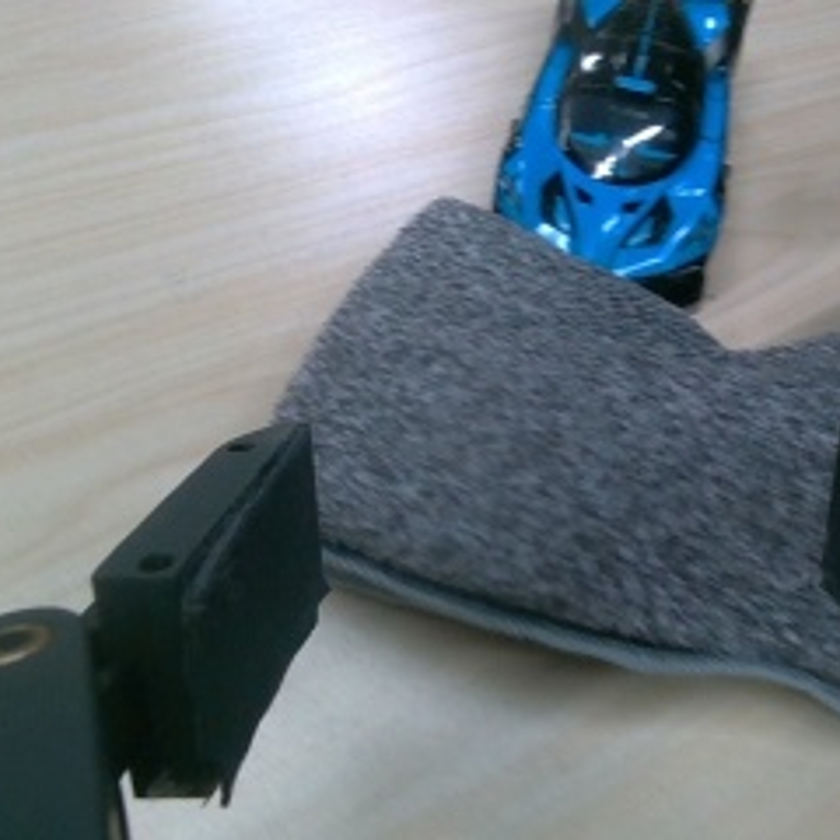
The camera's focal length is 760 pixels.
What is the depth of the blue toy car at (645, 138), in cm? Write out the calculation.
Physical size ~ 6.0 cm
Opposite edges: (528, 115), (723, 154)
Apparent size = sqrt((723 - 528)**2 + (154 - 115)**2) = 199 px
Depth = focal length * physical size / apparent size = 760 * 6.0 / 199 = 22.9 cm
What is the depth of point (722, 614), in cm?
16.7
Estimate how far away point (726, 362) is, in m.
0.198
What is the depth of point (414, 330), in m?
0.176
